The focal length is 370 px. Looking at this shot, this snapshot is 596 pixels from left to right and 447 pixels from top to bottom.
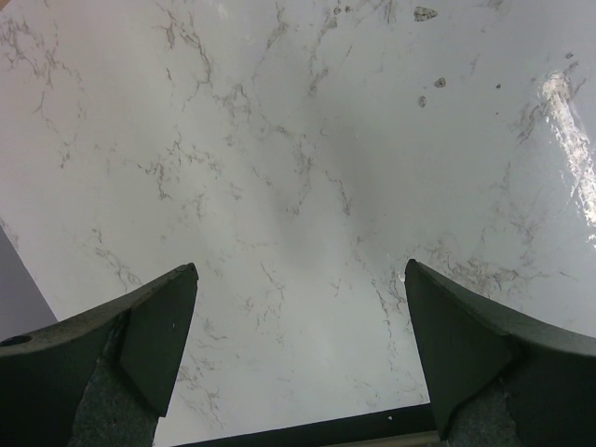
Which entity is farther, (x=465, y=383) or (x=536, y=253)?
(x=536, y=253)

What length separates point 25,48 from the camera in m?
0.244

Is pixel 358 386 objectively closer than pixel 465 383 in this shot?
No

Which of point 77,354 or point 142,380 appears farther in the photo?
point 142,380

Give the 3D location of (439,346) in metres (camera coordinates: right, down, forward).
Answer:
(0.042, 0.037, 0.112)

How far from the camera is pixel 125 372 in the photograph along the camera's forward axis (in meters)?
0.089

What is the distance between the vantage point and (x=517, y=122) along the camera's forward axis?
0.180m

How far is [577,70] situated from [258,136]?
0.163m

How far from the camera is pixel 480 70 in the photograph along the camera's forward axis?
0.178m

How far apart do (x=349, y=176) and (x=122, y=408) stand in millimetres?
158

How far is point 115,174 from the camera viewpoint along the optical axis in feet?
0.830

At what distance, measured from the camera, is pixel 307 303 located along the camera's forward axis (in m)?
0.241

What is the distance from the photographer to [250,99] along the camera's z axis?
212 mm

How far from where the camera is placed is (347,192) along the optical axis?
213mm

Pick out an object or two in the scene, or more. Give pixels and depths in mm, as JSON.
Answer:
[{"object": "bare marble table", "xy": [298, 168], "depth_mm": 217}]

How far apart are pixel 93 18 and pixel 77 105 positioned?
57mm

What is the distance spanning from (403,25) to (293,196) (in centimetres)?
10.8

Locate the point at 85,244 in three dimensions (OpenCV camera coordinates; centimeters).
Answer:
(-16.8, 1.5, 27.9)
